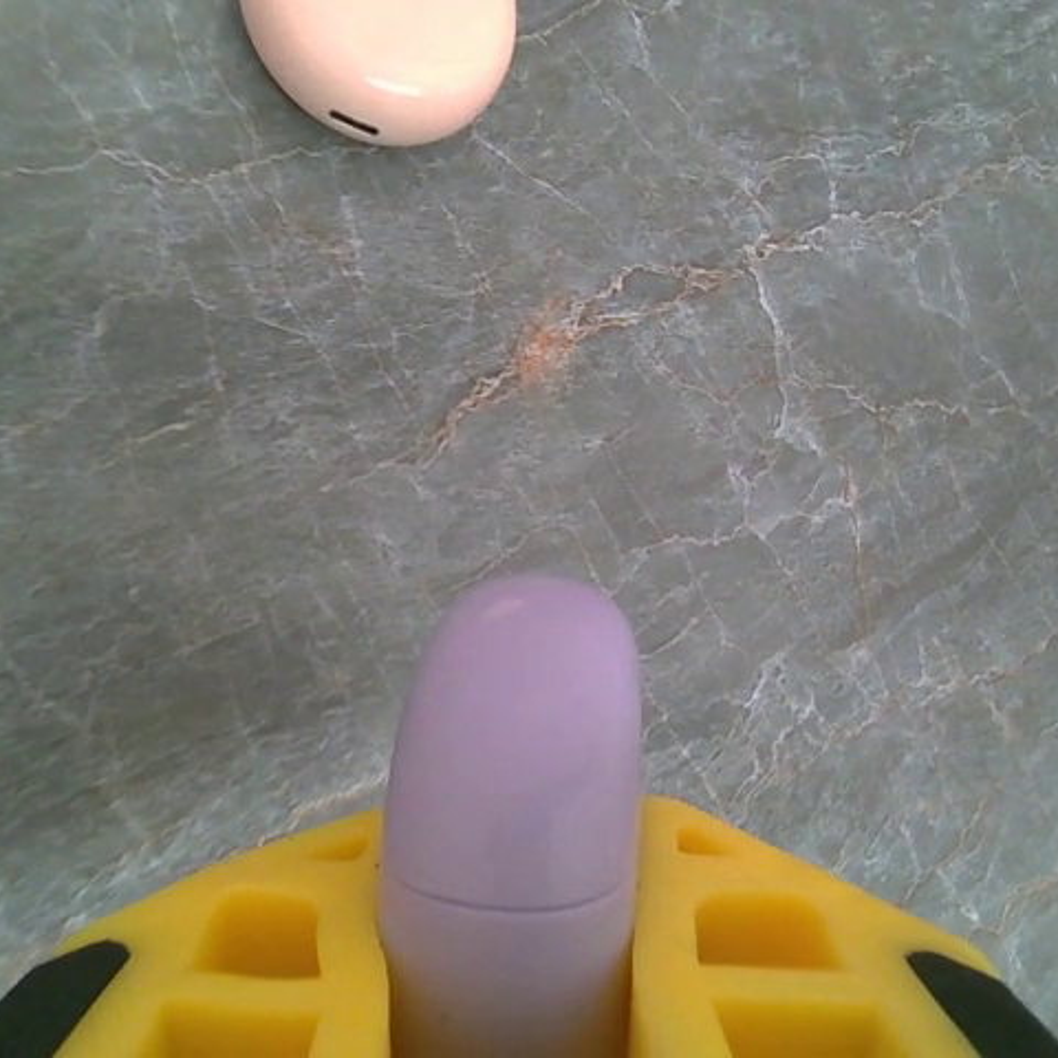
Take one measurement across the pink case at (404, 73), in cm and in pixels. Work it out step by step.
Actual span: about 4.2 cm
Edge pixels: (270, 73), (505, 73)
Apparent span = 505 - 270 = 235 px
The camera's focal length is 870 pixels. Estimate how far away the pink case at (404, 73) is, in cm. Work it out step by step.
Distance = focal length * actual span / apparent span = 870 * 4.2 / 235 = 15.5 cm
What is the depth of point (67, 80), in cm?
14.0
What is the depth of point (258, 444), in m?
0.147
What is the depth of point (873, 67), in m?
0.227
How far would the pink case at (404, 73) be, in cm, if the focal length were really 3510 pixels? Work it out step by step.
Distance = focal length * actual span / apparent span = 3510 * 4.2 / 235 = 62.7 cm
